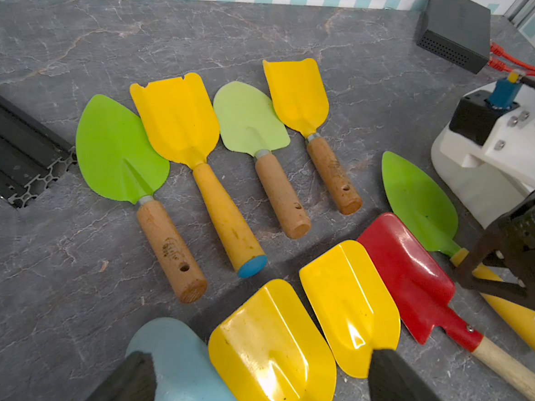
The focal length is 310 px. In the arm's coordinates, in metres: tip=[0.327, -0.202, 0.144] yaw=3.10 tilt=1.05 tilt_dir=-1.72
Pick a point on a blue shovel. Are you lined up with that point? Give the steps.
Blue shovel: pixel (185, 395)
Where the gripper would land if lowered vertically: (221, 389)
Gap right in the image ≈ -0.023 m
Gap up in the image ≈ -0.004 m
Image right, in the arm's axes = (cos(yaw), sin(yaw)) = (cos(3.10), sin(3.10)) = (-0.999, 0.042)
Image up, in the arm's axes = (-sin(yaw), cos(yaw)) = (-0.042, -0.999)
Move = gap right × image right + gap up × image up = -0.023 × (-0.999, 0.042) + (-0.004) × (-0.042, -0.999) = (0.023, 0.003) m
Goal = tip + move = (0.327, -0.202) + (0.023, 0.003) = (0.350, -0.199) m
Distance to move = √(0.023² + 0.003²) = 0.023 m
Lined up (within 0.02 m)? 0.023 ≥ 0.02, so no
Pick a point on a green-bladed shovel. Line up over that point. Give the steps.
Green-bladed shovel: pixel (420, 202)
Where the gripper would land if lowered vertically: (221, 389)
Gap right in the image ≈ 0.196 m
Gap up in the image ≈ 0.158 m
Image right, in the arm's axes = (cos(yaw), sin(yaw)) = (cos(3.10), sin(3.10)) = (-0.999, 0.042)
Image up, in the arm's axes = (-sin(yaw), cos(yaw)) = (-0.042, -0.999)
Move = gap right × image right + gap up × image up = 0.196 × (-0.999, 0.042) + 0.158 × (-0.042, -0.999) = (-0.202, -0.150) m
Goal = tip + move = (0.327, -0.202) + (-0.202, -0.150) = (0.125, -0.352) m
Distance to move = √((-0.202)² + (-0.150)²) = 0.252 m
Lined up already (within 0.02 m)? 0.252 ≥ 0.02, so no
